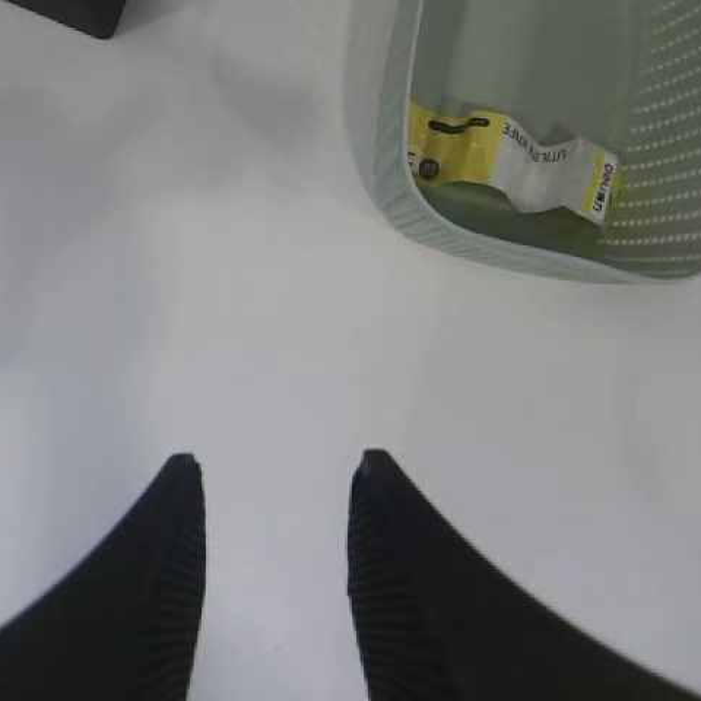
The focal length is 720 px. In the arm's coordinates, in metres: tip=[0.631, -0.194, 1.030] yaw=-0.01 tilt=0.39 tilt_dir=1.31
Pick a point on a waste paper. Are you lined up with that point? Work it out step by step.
Waste paper: at (510, 154)
Spot straight below the gripper: (217, 350)
Offset right in the image ~ 0.146 m
Offset up in the image ~ 0.096 m
Image right, in the arm's axes = (cos(yaw), sin(yaw)) = (cos(-0.01), sin(-0.01)) = (1.000, -0.010)
Image up, in the arm's axes = (-sin(yaw), cos(yaw)) = (0.010, 1.000)
Move = offset right * image right + offset up * image up = 0.146 * (1.000, -0.010) + 0.096 * (0.010, 1.000) = (0.147, 0.095) m
Target = tip + move = (0.631, -0.194) + (0.147, 0.095) = (0.778, -0.099) m
Length of the move = sqrt(0.147**2 + 0.095**2) = 0.175 m
Lined up (within 0.02 m)? 0.175 >= 0.02, so no
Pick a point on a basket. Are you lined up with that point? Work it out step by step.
Basket: at (393, 206)
Spot straight below the gripper: (217, 350)
Offset right in the image ~ 0.080 m
Offset up in the image ~ 0.068 m
Image right, in the arm's axes = (cos(yaw), sin(yaw)) = (cos(-0.01), sin(-0.01)) = (1.000, -0.010)
Image up, in the arm's axes = (-sin(yaw), cos(yaw)) = (0.010, 1.000)
Move = offset right * image right + offset up * image up = 0.080 * (1.000, -0.010) + 0.068 * (0.010, 1.000) = (0.081, 0.067) m
Target = tip + move = (0.631, -0.194) + (0.081, 0.067) = (0.712, -0.127) m
Length of the move = sqrt(0.081**2 + 0.067**2) = 0.105 m
Lined up (within 0.02 m)? 0.105 >= 0.02, so no
